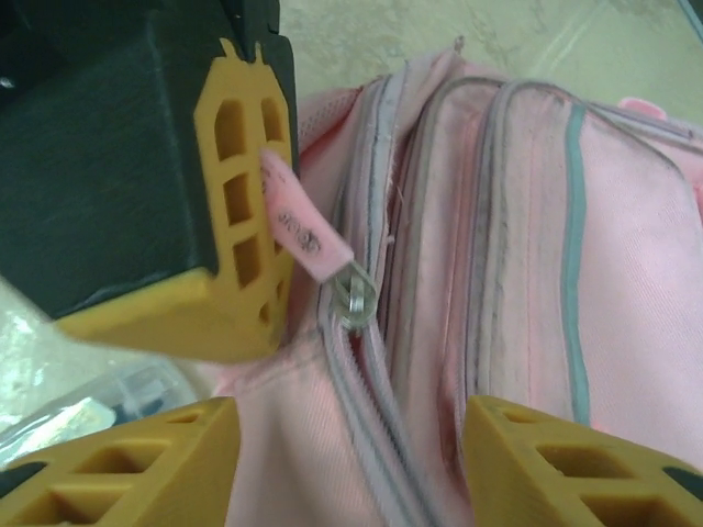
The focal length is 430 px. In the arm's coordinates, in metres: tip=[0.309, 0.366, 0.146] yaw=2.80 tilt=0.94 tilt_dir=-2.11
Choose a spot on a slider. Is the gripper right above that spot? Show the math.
Slider: at (357, 299)
Spot straight below the gripper: (336, 422)
Offset right in the picture ≈ 0.001 m
Offset up in the picture ≈ 0.027 m
Picture right, in the arm's axes = (cos(yaw), sin(yaw)) = (cos(2.80), sin(2.80)) = (-0.942, 0.335)
Picture up, in the arm's axes = (-sin(yaw), cos(yaw)) = (-0.335, -0.942)
Move = offset right * picture right + offset up * picture up = 0.001 * (-0.942, 0.335) + 0.027 * (-0.335, -0.942) = (-0.010, -0.025) m
Goal = tip + move = (0.309, 0.366) + (-0.010, -0.025) = (0.299, 0.341) m
Length of the move = sqrt((-0.010)^2 + (-0.025)^2) = 0.027 m
Lined up (within 0.02 m)? 0.027 >= 0.02, so no
